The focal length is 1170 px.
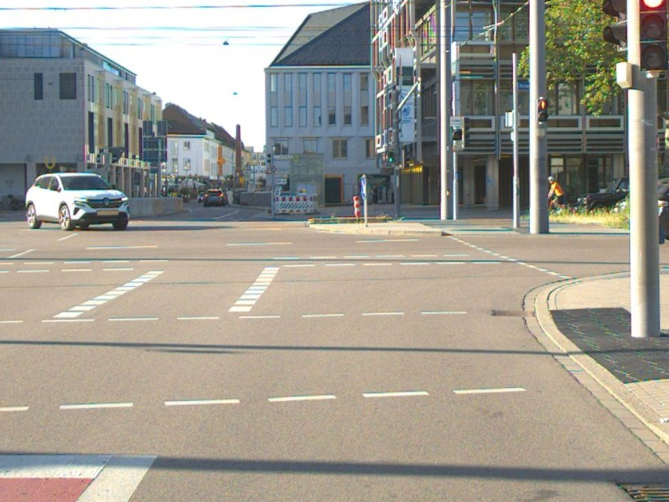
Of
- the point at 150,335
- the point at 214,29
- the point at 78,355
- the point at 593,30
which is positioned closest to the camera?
the point at 78,355

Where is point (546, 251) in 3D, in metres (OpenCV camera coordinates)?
(4.31, 0.02, 23.52)

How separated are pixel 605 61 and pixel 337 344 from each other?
5775 centimetres

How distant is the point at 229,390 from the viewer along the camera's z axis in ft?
28.1

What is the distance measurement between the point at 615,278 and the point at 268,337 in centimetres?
812

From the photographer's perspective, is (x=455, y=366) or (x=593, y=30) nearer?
(x=455, y=366)

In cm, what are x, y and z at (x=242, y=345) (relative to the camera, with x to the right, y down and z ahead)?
(-84, 82, 1084)

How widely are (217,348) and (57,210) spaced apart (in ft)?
81.4

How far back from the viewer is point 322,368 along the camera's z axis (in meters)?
9.53

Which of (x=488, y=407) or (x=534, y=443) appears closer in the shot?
(x=534, y=443)

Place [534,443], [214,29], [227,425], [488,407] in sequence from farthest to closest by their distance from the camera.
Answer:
[214,29] → [488,407] → [227,425] → [534,443]

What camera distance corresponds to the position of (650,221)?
82.8 ft

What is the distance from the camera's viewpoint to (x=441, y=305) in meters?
14.0

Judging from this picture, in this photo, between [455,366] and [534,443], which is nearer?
[534,443]

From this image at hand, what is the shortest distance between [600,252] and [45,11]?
20.5 metres

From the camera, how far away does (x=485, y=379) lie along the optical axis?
9123 millimetres

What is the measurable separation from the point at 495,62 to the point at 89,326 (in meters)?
55.1

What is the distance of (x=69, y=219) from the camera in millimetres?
33681

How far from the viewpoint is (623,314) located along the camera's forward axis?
510 inches

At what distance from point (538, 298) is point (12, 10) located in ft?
85.1

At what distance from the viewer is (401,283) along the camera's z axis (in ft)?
56.0

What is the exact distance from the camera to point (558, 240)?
26293 millimetres

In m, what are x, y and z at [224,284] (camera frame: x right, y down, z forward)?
(-1.60, 0.47, 17.17)
